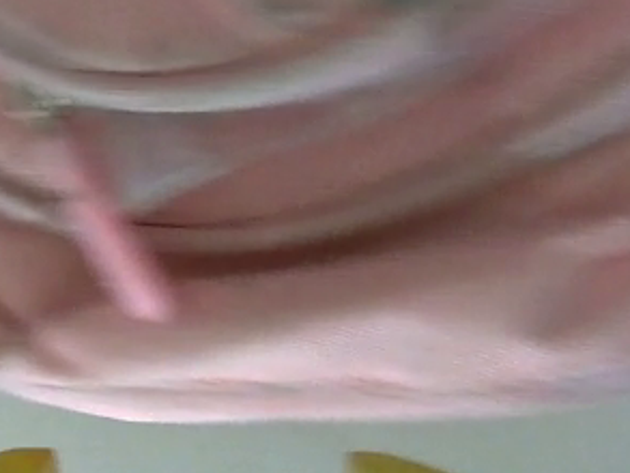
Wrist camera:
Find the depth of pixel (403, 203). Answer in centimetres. roughly 12.2cm
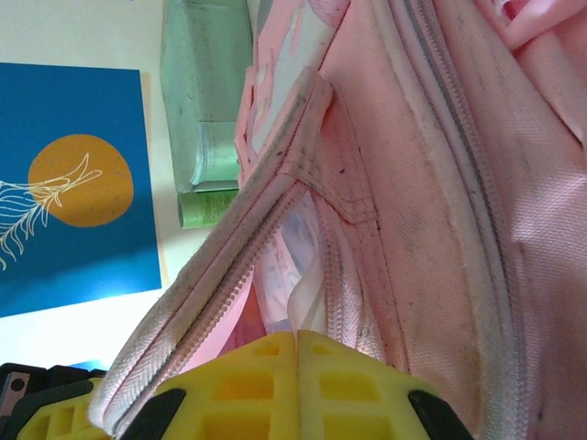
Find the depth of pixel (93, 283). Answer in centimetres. roughly 66.3cm
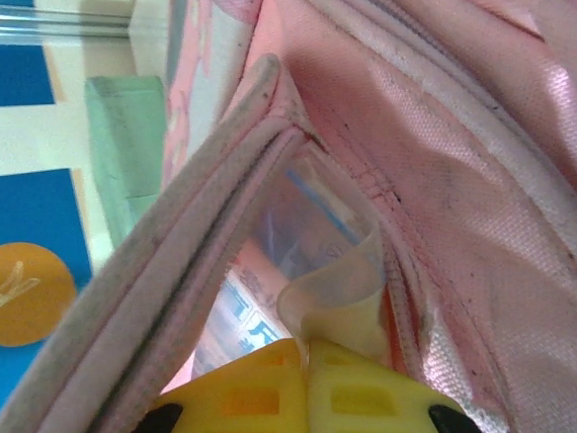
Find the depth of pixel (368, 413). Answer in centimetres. roughly 6.9cm
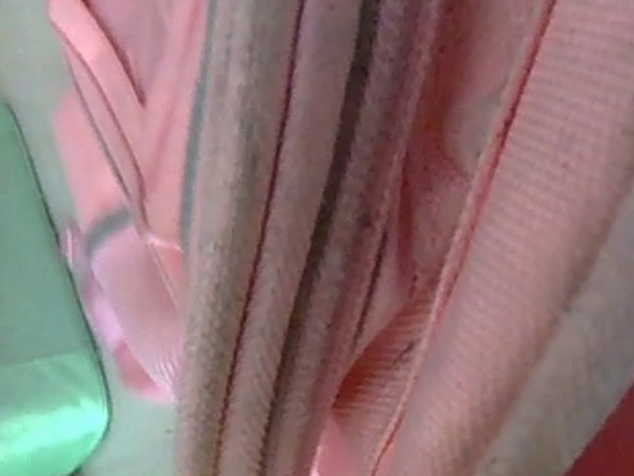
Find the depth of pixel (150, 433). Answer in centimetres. roughly 46.7cm
